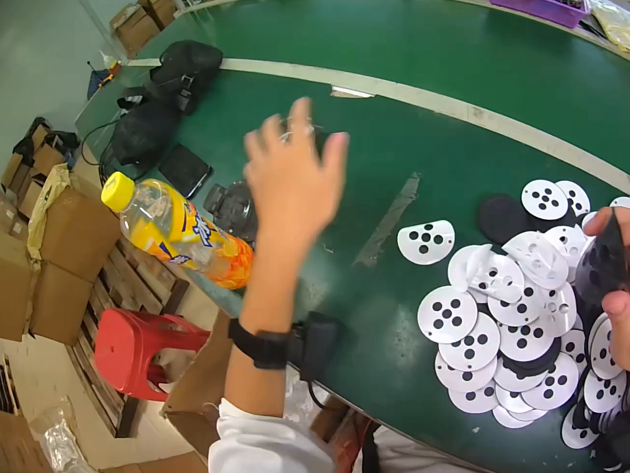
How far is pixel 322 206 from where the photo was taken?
25.3 centimetres

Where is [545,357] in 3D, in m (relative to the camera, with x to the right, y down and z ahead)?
(0.211, 0.121, 0.204)

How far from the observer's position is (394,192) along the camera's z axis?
359 mm

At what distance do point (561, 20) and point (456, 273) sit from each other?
64.6 cm

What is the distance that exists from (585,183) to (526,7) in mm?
483

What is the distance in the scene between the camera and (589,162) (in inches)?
10.74

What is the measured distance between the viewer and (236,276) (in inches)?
13.91

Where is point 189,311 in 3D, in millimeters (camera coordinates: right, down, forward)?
(-597, 349, 1293)

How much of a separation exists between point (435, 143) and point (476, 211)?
0.117 m

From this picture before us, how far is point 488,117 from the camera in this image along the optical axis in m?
0.355

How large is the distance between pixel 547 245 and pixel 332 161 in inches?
9.51

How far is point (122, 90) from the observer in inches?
23.33

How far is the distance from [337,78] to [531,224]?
39.6 cm

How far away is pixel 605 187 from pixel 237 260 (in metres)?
0.497

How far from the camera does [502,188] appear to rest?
1.011 feet

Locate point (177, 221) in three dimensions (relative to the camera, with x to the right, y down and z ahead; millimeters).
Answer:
(-125, -12, 251)

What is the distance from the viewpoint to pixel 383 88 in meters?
0.434

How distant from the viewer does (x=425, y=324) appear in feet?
0.932
